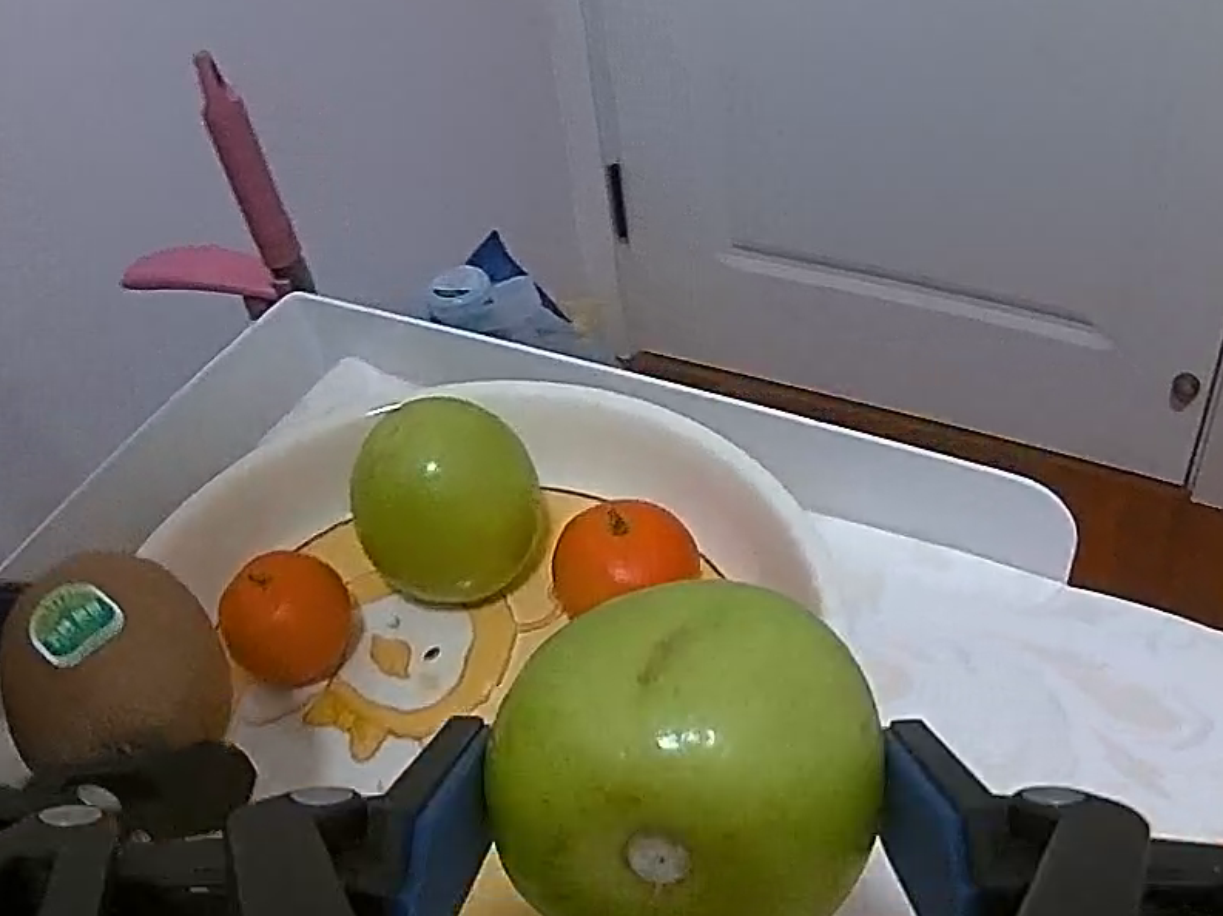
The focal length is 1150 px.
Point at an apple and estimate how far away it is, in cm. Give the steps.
Location: (683, 777)
Endpoints: (486, 778), (881, 778)
Span in the image = 881 - 486 = 395 px
Physical span ≈ 4.4 cm
Distance from the camera = focal length * physical span / span in the image = 1150 * 4.4 / 395 = 12.8 cm
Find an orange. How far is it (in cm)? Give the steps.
Location: (281, 611)
Endpoints: (287, 551), (287, 685)
Span in the image = 685 - 551 = 134 px
Physical span ≈ 3.6 cm
Distance from the camera = focal length * physical span / span in the image = 1150 * 3.6 / 134 = 30.9 cm
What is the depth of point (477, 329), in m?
0.930
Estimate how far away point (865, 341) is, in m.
1.426
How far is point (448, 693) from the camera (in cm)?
30.1
